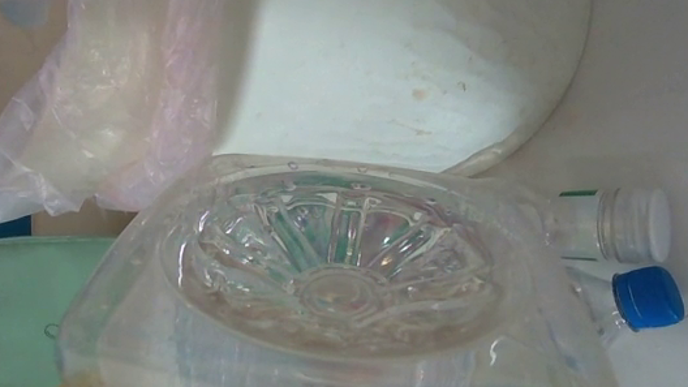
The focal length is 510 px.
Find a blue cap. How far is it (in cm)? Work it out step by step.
Pixel: (649, 299)
Edges: (617, 307), (677, 290)
Size in the image = √((677 − 617)² + (307 − 290)²) = 62 px
Actual size ≈ 3.0 cm
Depth = focal length × actual size ÷ size in the image = 510 × 3.0 ÷ 62 = 24.7 cm
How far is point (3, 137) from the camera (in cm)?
13.7
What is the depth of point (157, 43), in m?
0.128
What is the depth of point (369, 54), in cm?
18.5
